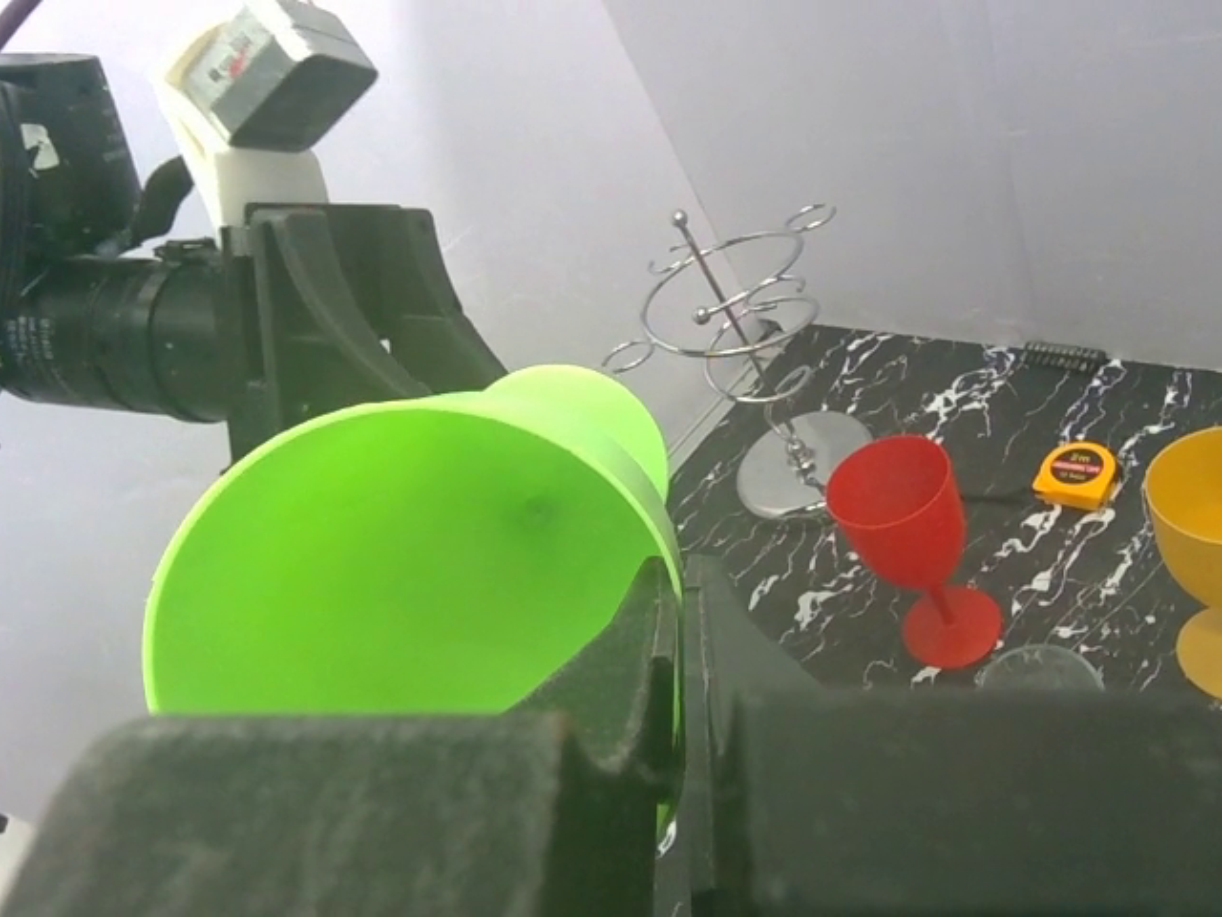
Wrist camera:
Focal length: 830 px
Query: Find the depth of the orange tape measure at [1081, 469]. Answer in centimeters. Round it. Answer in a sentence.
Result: The distance between the lens and the orange tape measure at [1081, 469] is 67 cm.
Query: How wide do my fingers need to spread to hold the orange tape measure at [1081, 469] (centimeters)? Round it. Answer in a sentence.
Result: The orange tape measure at [1081, 469] measures 6 cm across.
